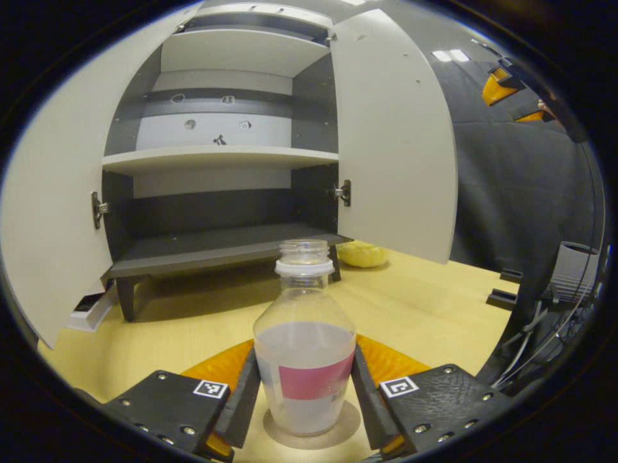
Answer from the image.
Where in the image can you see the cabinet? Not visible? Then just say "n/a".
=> (x=220, y=193)
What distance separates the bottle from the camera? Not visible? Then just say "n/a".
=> 3.6 inches
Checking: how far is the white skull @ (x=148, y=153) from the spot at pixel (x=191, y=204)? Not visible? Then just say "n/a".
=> n/a
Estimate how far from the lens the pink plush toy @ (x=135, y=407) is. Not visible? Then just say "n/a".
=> n/a
